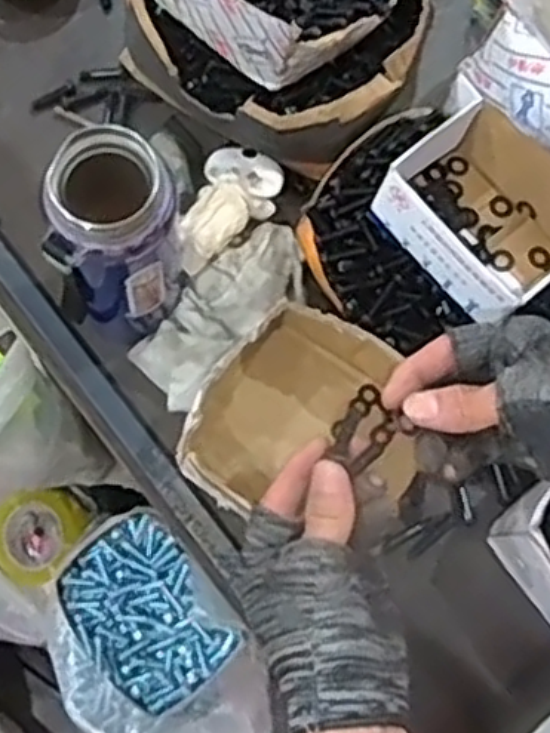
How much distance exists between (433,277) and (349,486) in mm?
182

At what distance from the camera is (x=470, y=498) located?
2.241ft

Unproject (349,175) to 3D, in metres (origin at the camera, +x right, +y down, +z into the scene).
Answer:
(0.051, -0.137, 0.660)

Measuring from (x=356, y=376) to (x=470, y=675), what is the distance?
0.706 ft

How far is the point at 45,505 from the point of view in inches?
46.61

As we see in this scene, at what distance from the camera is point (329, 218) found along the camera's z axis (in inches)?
25.63

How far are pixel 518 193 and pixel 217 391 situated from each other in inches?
9.78

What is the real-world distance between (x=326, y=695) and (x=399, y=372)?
0.540 feet

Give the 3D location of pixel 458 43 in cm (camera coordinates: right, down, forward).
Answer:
(15.3, -27.2, 78.1)

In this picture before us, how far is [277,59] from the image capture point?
639mm

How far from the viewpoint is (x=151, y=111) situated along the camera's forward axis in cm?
73.2

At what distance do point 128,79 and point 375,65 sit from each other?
0.198 m

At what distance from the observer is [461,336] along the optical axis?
502 mm

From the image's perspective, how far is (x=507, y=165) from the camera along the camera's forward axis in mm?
619

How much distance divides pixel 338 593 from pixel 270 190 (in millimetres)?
347

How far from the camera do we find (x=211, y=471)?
0.674 meters

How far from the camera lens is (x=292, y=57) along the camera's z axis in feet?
2.086

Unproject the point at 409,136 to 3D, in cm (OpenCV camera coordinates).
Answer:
(9.5, -16.5, 66.6)
